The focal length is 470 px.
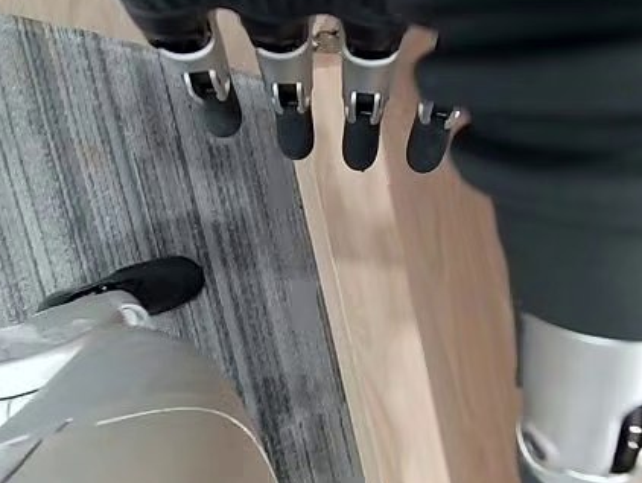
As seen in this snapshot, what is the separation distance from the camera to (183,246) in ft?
2.033

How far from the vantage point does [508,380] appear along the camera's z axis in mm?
685

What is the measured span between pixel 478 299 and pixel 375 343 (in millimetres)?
171

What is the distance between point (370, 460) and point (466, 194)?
1.317 ft

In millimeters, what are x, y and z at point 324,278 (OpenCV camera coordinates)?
(6, 52, 658)

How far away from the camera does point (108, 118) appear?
602 millimetres

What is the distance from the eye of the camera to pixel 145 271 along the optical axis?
572 mm

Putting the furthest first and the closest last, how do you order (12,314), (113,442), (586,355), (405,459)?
(405,459), (12,314), (113,442), (586,355)

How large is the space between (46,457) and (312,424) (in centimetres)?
56.7

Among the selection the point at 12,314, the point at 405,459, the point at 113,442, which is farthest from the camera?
the point at 405,459

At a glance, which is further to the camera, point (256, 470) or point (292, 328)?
point (292, 328)

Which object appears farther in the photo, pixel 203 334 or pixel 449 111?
pixel 203 334

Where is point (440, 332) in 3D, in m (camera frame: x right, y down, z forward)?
(0.169, 0.129, 0.659)

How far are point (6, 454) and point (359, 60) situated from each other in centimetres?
16.3

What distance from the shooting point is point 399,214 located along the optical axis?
2.140 feet

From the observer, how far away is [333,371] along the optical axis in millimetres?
678

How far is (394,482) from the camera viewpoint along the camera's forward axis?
0.626m

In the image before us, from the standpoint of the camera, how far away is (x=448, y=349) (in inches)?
26.02

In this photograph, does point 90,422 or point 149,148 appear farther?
point 149,148

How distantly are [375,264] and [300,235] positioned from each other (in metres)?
0.116

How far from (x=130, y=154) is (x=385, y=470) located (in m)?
0.530

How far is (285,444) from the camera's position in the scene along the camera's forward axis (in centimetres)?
64.5

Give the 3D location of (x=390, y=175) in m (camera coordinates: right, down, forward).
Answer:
(0.094, -0.087, 0.651)
